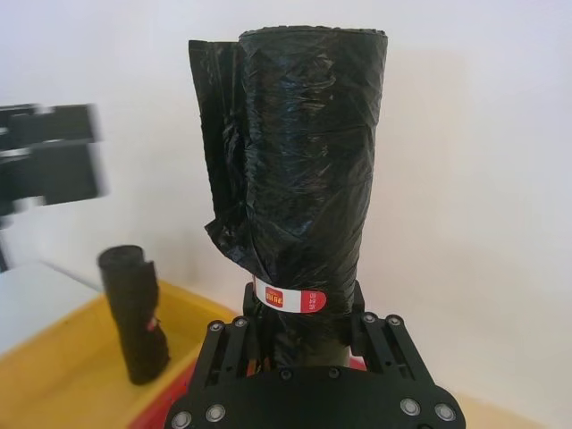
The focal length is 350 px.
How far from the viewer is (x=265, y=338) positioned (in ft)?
0.497

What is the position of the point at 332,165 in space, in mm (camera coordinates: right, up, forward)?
(14, 16, 113)

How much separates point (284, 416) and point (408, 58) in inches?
9.48

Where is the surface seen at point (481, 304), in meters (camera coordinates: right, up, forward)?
(0.158, -0.073, 0.285)

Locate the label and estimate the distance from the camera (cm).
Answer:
(290,299), 13.8 cm

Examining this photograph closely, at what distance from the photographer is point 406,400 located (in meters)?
0.102

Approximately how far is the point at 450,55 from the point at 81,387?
0.504 m

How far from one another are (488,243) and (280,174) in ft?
0.716

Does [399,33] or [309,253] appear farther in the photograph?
[399,33]

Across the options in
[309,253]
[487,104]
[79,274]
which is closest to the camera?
[309,253]

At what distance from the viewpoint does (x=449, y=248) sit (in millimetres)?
283

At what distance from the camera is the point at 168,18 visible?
34.5 cm

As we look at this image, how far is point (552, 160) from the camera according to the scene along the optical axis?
0.225 m

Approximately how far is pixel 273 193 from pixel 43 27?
50.2cm

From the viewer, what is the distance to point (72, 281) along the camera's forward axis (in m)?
0.629

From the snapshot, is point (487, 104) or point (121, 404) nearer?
point (487, 104)

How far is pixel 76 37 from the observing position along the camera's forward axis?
420mm

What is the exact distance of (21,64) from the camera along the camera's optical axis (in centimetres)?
50.4
